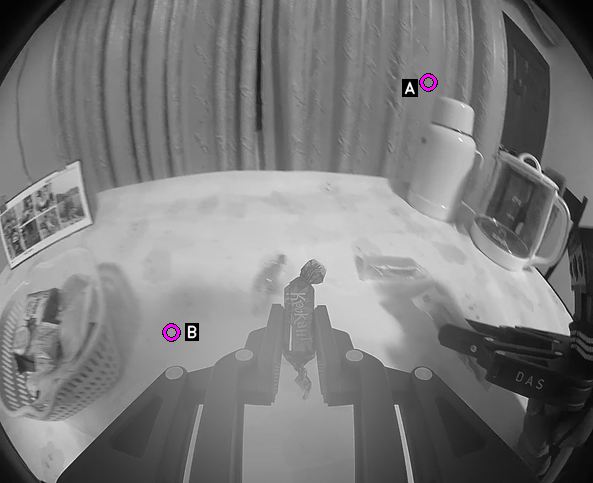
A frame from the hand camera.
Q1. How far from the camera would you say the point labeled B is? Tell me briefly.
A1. The depth of the point labeled B is 7.1 inches.

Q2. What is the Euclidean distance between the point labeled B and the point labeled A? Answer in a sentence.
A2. The Euclidean distance from the point labeled B to the point labeled A measures 46.8 inches.

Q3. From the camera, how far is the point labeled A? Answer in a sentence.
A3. The camera is separated from the point labeled A by 26.5 inches.

